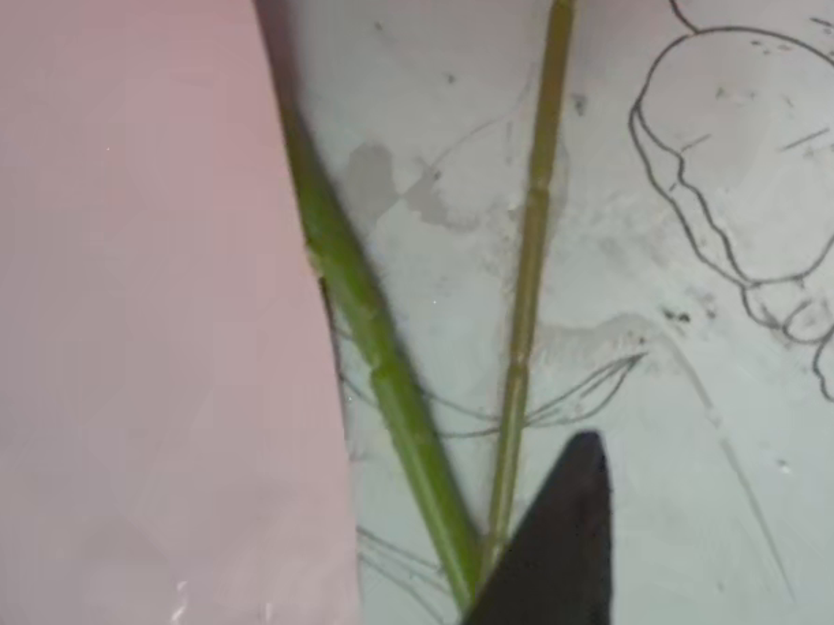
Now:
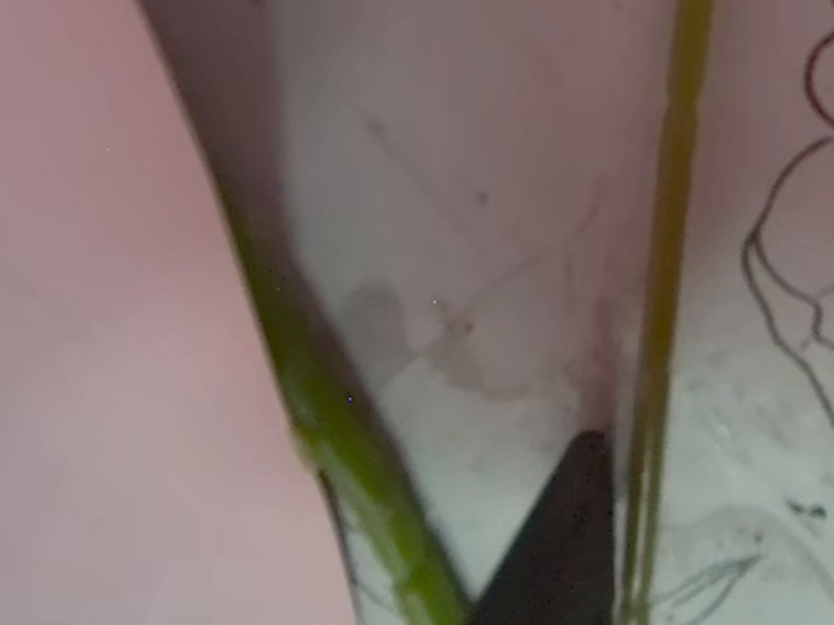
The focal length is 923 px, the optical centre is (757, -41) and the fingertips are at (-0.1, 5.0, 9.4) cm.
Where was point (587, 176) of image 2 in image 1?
[524, 62]
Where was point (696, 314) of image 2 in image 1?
[595, 164]
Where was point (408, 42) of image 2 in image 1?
out of view
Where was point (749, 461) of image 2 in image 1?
[634, 278]
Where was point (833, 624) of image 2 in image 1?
[697, 410]
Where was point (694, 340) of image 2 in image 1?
[593, 184]
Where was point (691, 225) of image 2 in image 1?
[587, 97]
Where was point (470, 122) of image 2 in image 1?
[443, 24]
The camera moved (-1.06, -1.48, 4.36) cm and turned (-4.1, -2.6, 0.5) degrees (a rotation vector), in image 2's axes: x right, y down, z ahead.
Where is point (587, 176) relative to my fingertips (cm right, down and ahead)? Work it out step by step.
Same point in image 1: (524, 62)
Lens distortion: small
Without the rotation = (524, 62) rotated by (4.1, 2.6, -0.5) degrees = (570, -3)
Disparity in y = -3 − 176 = -179 px
Pixels from centre = -3 − (-41) = 38 px
Depth = (focal length × move down − pixels from centre × move ahead) ÷ disparity = (923 × (-1.48) − 38 × 4.36) ÷ (-179) = (-1366.04 − 165.68) ÷ (-179) = -1531.72 ÷ (-179) = 8.6 cm
Right of the camera = (x − centre x) × depth ÷ focal length = (587 − 757) × 8.6 ÷ 923 = -1.6 cm
Down from the camera = (y − centre y) × depth ÷ focal length = (176 − (-41)) × 8.6 ÷ 923 = 2.0 cm
From the fingertips = (right, down, depth) − fingertips = (-1.6, 2.0, 8.6) − (-0.1, 5.0, 9.4) = (-1.5, -3.0, -0.8) cm
Is that point where the fingertips would close? no
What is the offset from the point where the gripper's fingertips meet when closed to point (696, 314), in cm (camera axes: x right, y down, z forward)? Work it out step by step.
Same point in image 1: (595, 164)
Lens distortion: small
Without the rotation = (595, 164) rotated by (4.1, 2.6, -0.5) degrees = (641, 96)
Disparity in y = 96 − 314 = -218 px
Pixels from centre = 96 − (-41) = 137 px
Depth = (focal length × move down − pixels from centre × move ahead) ÷ disparity = (923 × (-1.48) − 137 × 4.36) ÷ (-218) = (-1366.04 − 597.32) ÷ (-218) = -1963.36 ÷ (-218) = 9.0 cm
Right of the camera ≈ -0.6 cm
Down from the camera ≈ 3.3 cm
From the fingertips = (right, down, depth) − fingertips = (-0.6, 3.3, 9.0) − (-0.1, 5.0, 9.4) = (-0.5, -1.7, -0.4) cm
Is that point where the fingertips would close? maybe
